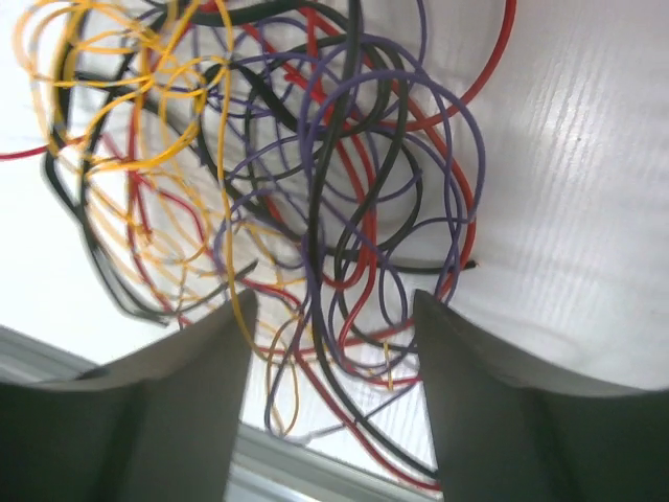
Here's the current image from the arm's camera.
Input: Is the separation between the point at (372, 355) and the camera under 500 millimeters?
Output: Yes
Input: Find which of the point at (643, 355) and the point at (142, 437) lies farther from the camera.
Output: point at (643, 355)
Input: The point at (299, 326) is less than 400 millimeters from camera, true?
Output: Yes
